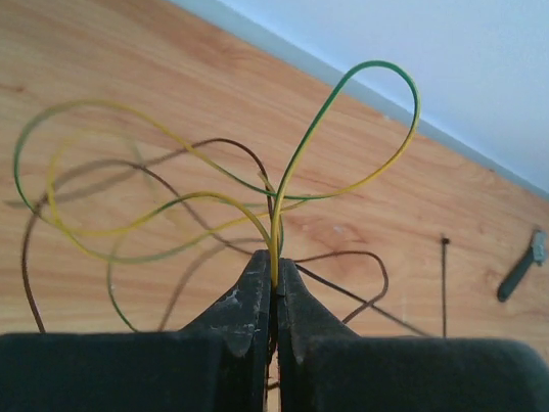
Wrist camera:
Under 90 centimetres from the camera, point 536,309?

Yes.

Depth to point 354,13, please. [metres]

0.317 metres.

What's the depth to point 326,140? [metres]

0.374 metres.

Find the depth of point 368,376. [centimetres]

3.1 centimetres.

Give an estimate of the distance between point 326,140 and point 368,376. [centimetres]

35.4 centimetres.

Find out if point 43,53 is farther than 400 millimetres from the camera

No.

